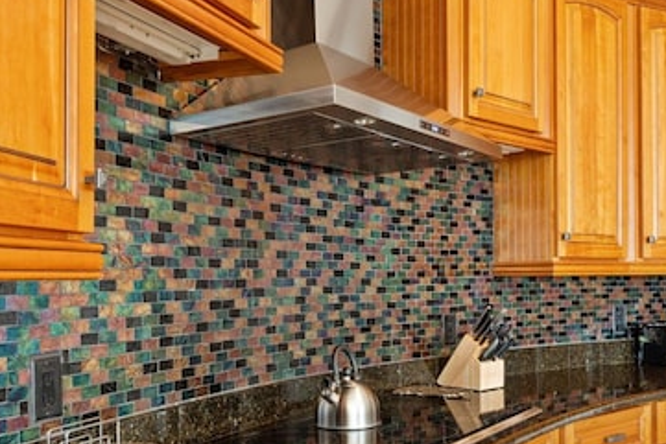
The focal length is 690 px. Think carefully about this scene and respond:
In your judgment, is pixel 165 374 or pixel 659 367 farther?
pixel 659 367

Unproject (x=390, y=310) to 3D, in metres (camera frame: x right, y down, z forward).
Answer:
(0.20, 0.31, 2.41)

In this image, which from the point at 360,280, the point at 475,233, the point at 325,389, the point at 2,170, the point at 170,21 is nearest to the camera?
the point at 2,170

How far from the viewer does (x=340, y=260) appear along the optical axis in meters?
2.24

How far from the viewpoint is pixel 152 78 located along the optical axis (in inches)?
66.9

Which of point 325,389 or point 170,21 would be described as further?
point 325,389

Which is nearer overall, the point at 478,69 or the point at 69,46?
the point at 69,46

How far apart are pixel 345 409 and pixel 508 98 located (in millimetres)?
1269

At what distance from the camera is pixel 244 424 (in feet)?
6.02

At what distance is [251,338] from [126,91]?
726mm

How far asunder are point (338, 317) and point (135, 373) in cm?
80

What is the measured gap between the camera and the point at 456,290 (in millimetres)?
2664

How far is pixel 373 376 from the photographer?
231 centimetres

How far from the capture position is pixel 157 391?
1630mm

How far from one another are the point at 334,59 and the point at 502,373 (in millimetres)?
1288

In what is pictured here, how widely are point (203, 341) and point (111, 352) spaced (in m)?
0.29

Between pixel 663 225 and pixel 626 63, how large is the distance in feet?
2.26

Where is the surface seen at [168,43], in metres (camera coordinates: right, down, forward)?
(-0.32, -0.35, 1.41)

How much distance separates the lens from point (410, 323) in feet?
8.13

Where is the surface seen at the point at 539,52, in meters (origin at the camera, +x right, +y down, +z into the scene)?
(0.76, -0.62, 2.57)

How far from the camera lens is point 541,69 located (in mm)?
2567

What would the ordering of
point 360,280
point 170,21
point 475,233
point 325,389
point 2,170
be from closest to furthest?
point 2,170
point 170,21
point 325,389
point 360,280
point 475,233

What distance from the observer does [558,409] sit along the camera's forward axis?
81.7 inches
